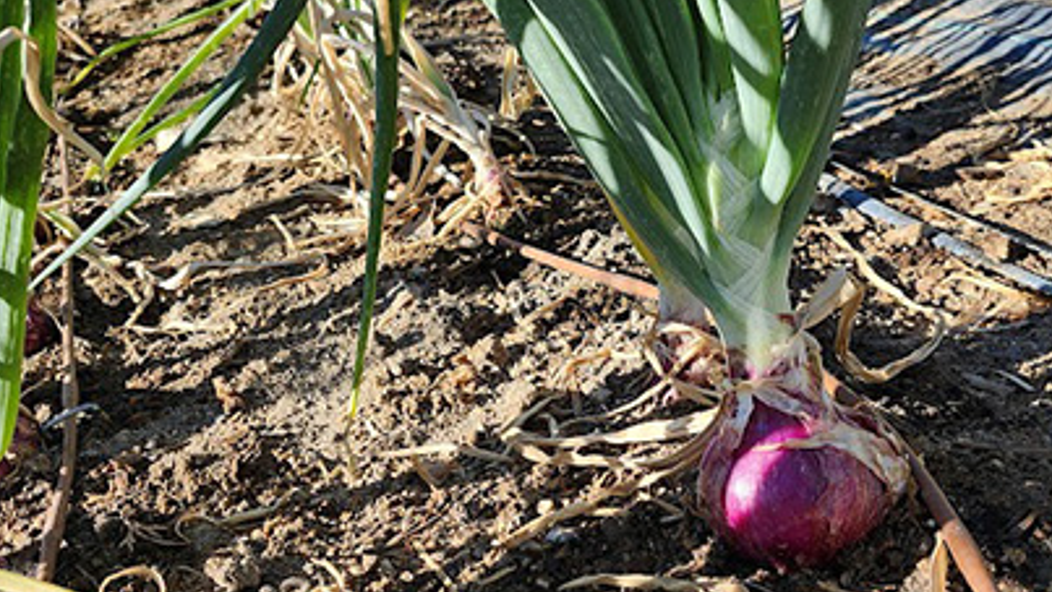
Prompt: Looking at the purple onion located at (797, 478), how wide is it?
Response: 6.9 cm

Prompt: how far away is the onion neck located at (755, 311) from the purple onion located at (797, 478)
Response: 6.3 cm

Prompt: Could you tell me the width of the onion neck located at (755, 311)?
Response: 2.9 cm

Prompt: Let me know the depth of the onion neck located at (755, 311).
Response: 67.5 cm

